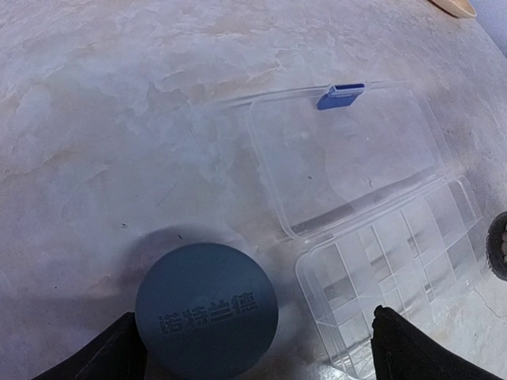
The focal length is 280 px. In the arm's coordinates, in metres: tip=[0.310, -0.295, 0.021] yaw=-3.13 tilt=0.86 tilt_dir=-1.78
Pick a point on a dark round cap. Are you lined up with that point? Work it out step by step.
Dark round cap: pixel (207, 305)
Going straight down, the gripper lands at: (257, 328)
Gap right in the image ≈ -0.019 m
Gap up in the image ≈ 0.009 m
Image right, in the arm's axes = (cos(yaw), sin(yaw)) = (cos(-3.13), sin(-3.13)) = (-1.000, -0.012)
Image up, in the arm's axes = (-sin(yaw), cos(yaw)) = (0.012, -1.000)
Move = gap right * image right + gap up * image up = -0.019 * (-1.000, -0.012) + 0.009 * (0.012, -1.000) = (0.019, -0.009) m
Target = tip + move = (0.310, -0.295) + (0.019, -0.009) = (0.329, -0.304) m
Length of the move = sqrt(0.019^2 + (-0.009)^2) = 0.021 m
Lined up (within 0.02 m)? 0.021 >= 0.02, so no
